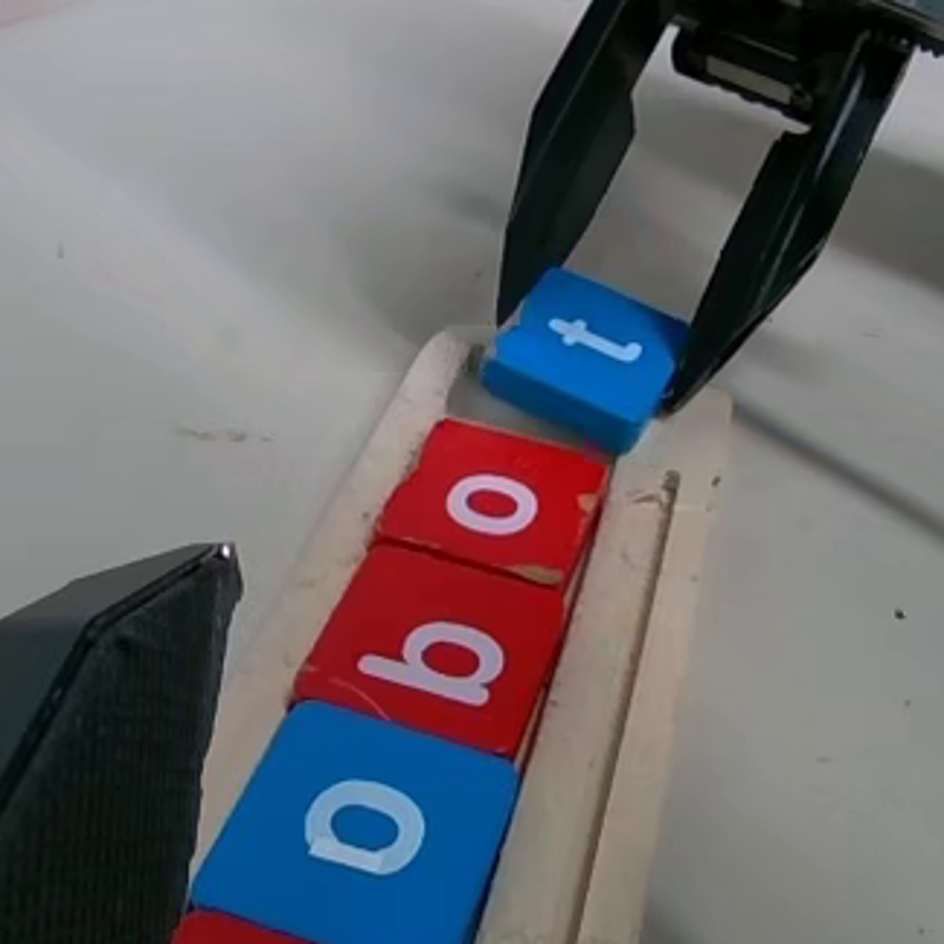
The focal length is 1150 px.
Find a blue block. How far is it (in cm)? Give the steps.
Position in the image: (358, 843)
Edge pixels: (242, 796), (489, 880)
Apparent span = √((489 − 242)² + (880 − 796)²) = 261 px
Actual span ≈ 3.3 cm
Distance = focal length × actual span ÷ apparent span = 1150 × 3.3 ÷ 261 = 14.5 cm
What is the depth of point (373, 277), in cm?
24.7
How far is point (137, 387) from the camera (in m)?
0.209
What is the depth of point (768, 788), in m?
0.158
